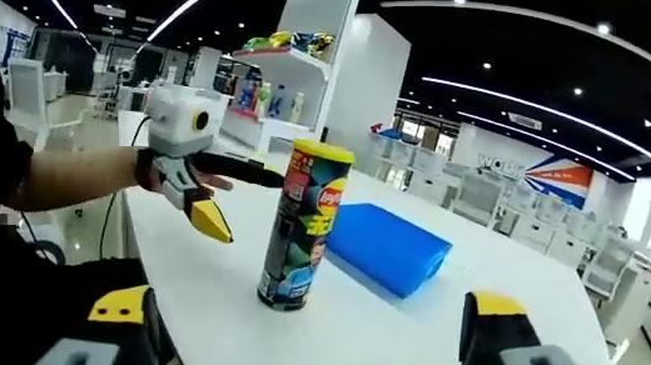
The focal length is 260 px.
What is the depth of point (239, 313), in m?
0.272
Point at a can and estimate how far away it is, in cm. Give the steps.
Location: (317, 171)
Endpoints: (275, 220), (328, 233)
Apparent size = sqrt((328 - 275)**2 + (233 - 220)**2) = 55 px
Actual size ~ 5.7 cm
Distance = focal length * actual size / apparent size = 260 * 5.7 / 55 = 26.9 cm
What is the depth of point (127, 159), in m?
0.303
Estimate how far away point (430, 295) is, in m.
0.397
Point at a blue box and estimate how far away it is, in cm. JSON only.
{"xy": [396, 253], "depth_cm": 39.0}
